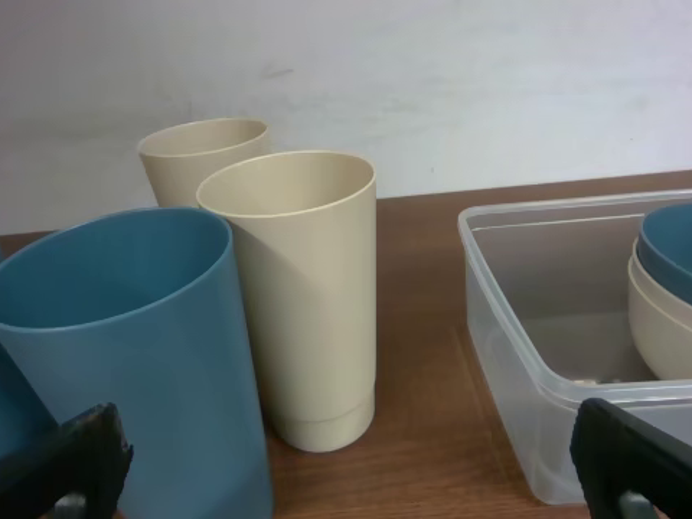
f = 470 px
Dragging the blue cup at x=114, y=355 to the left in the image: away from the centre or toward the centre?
Away from the centre
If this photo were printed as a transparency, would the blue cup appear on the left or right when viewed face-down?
Right
